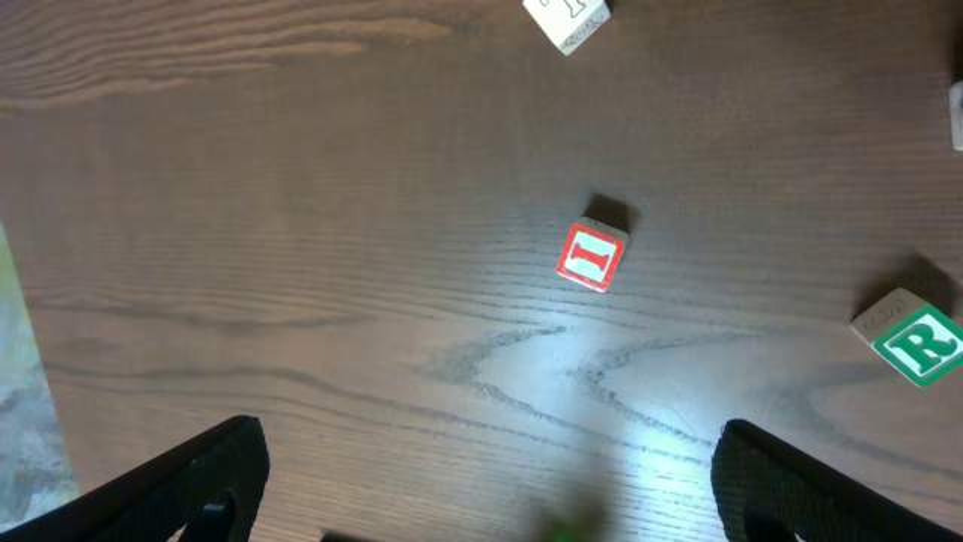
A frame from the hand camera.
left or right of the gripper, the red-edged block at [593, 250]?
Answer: right
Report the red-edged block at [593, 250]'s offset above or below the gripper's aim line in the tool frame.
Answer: down 3.1 centimetres
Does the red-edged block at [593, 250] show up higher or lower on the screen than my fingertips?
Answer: higher
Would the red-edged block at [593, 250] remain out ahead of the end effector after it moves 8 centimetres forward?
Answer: yes
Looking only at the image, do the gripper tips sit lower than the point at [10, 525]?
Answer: no
